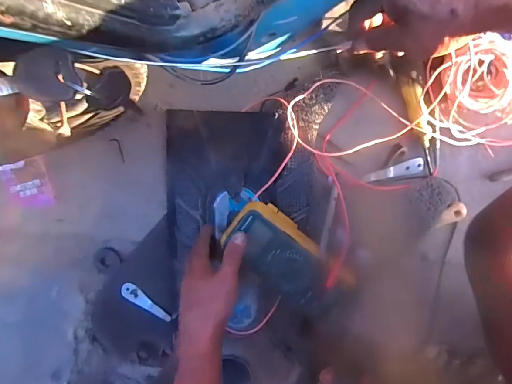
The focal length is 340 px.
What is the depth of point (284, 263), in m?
0.461
